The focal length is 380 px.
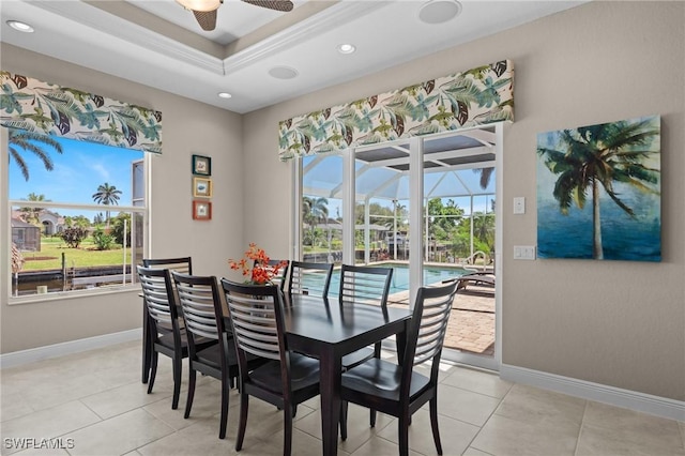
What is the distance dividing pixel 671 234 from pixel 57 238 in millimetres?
5111

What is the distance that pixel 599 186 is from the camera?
2.71 m

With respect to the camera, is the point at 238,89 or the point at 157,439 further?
the point at 238,89

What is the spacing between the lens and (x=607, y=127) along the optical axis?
269 centimetres

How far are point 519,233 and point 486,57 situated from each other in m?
1.52

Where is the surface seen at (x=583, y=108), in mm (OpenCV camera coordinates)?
(1773, -877, 2818)

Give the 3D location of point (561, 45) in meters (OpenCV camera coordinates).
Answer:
(1.66, -1.38, 2.91)

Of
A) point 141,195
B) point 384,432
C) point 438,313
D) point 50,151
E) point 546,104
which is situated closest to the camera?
point 438,313

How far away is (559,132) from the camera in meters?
2.89

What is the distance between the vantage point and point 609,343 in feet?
8.90

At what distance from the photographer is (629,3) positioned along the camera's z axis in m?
2.64

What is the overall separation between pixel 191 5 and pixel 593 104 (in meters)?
2.81

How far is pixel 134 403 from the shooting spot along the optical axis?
2699 millimetres

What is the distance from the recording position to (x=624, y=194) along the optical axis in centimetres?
262

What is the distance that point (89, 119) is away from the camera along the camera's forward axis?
382cm

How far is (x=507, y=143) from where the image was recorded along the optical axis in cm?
317

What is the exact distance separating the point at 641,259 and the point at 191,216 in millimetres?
4469

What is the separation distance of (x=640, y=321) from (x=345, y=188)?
2900 millimetres

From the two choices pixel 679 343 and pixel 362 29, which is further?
pixel 362 29

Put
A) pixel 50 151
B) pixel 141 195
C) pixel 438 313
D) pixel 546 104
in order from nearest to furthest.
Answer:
pixel 438 313
pixel 546 104
pixel 50 151
pixel 141 195

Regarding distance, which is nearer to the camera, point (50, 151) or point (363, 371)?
point (363, 371)

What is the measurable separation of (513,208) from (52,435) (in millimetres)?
3529

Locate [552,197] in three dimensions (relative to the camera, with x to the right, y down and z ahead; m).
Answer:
(1.60, -0.23, 2.92)
